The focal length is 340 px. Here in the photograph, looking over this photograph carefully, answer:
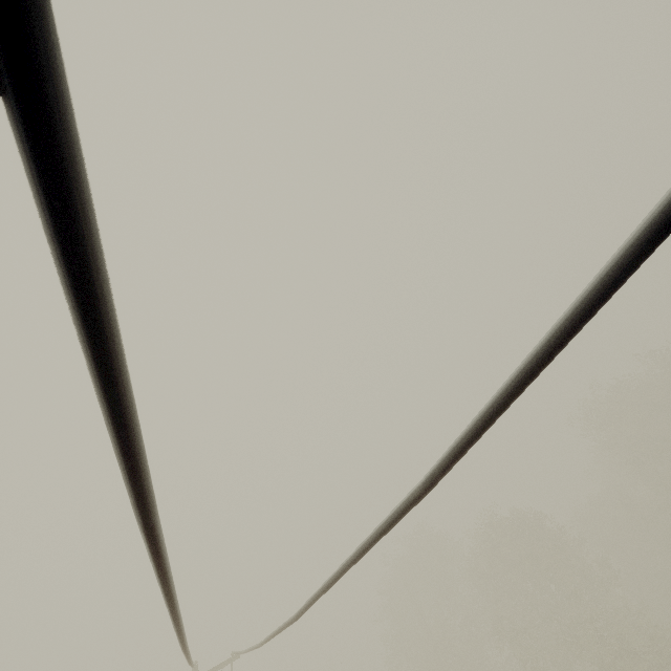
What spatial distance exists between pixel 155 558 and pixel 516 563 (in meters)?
33.2

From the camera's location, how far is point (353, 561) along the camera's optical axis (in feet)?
8.74

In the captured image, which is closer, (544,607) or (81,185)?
(81,185)

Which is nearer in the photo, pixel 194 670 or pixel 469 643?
pixel 194 670

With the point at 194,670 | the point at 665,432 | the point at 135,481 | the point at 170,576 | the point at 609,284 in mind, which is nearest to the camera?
the point at 609,284

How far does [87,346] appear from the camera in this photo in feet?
2.33

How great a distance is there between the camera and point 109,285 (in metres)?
0.65

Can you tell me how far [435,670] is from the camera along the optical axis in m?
27.9

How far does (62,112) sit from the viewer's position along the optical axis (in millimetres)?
461

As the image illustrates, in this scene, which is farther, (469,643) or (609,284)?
(469,643)

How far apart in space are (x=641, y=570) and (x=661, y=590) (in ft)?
13.4

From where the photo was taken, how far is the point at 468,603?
32469 millimetres

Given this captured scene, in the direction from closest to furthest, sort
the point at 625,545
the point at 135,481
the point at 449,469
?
the point at 135,481
the point at 449,469
the point at 625,545

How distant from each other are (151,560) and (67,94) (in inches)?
76.2

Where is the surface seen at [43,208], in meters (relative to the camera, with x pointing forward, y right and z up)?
(0.53, -0.46, 0.20)

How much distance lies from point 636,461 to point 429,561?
22.2 meters

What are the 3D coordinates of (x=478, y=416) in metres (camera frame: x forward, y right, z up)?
(1.45, 0.62, -0.35)

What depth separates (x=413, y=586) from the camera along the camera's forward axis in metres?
31.8
